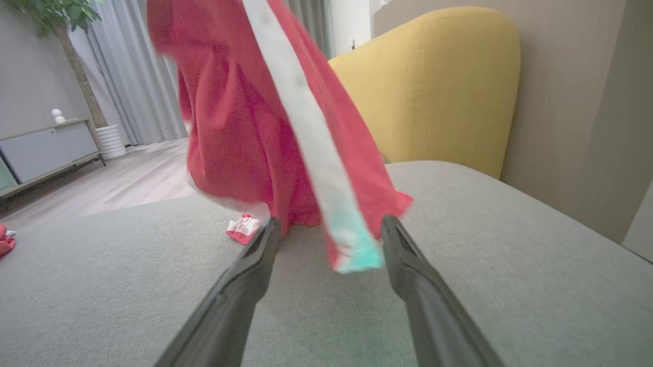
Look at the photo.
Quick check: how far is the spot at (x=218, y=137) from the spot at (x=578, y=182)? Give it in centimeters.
74.0
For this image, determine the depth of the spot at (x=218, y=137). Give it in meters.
0.192
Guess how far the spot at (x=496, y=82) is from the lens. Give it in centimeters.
60.3
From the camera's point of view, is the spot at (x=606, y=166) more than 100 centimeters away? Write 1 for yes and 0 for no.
0
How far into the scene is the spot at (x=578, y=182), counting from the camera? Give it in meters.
0.545
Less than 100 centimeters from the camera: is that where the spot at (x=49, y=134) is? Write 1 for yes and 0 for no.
0
